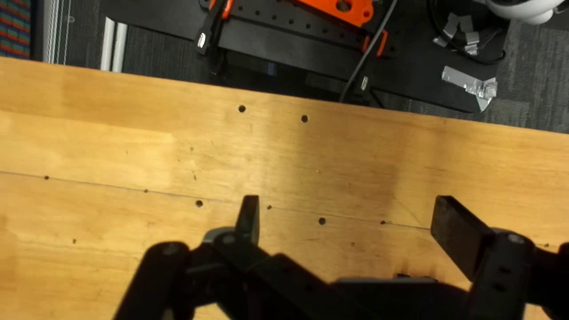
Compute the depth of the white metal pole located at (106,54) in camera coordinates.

126.7 cm

